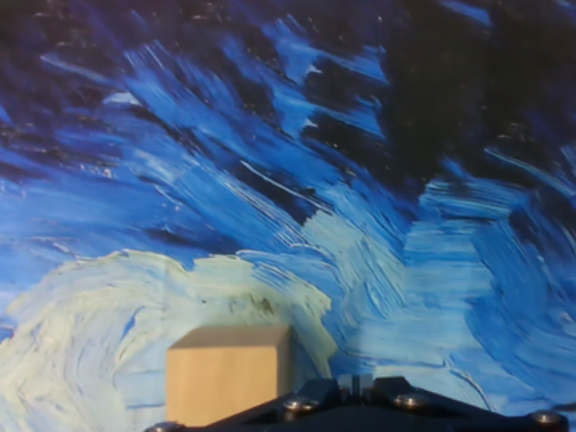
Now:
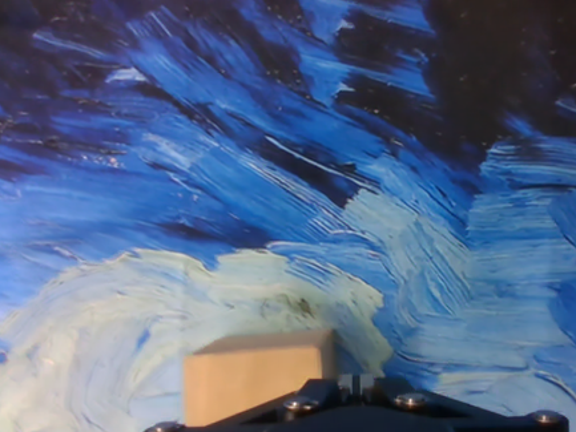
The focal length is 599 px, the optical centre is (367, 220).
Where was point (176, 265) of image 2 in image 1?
[159, 264]
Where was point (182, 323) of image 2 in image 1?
[163, 314]
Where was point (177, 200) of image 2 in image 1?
[162, 209]
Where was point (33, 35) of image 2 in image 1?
[41, 57]
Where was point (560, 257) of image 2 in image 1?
[477, 277]
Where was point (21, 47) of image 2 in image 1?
[30, 66]
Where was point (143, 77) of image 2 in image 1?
[136, 101]
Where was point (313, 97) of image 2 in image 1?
[282, 129]
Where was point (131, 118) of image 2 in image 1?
[124, 136]
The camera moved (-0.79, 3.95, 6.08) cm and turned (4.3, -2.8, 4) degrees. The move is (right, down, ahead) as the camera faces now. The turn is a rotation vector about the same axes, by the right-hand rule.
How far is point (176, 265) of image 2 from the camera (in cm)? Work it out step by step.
Match in image 1: (159, 264)
Lens distortion: small
Without the rotation = (159, 264) rotated by (-4.3, 2.8, -4) degrees = (195, 322)
Shift in y = 322 - 265 = 57 px
Pixels from centre = 322 - 220 = 102 px
Depth = (focal length × move down - pixels from centre × move ahead) / shift = (599 × 3.95 - 102 × 6.08) / 57 = (2366.05 - 620.16) / 57 = 1745.89 / 57 = 30.6 cm
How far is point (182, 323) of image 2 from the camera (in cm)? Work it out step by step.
Match in image 1: (163, 314)
Lens distortion: small
Without the rotation = (163, 314) rotated by (-4.3, 2.8, -4) degrees = (201, 372)
Shift in y = 372 - 323 = 49 px
Pixels from centre = 372 - 220 = 152 px
Depth = (focal length × move down - pixels from centre × move ahead) / shift = (599 × 3.95 - 152 × 6.08) / 49 = (2366.05 - 924.16) / 49 = 1441.89 / 49 = 29.4 cm
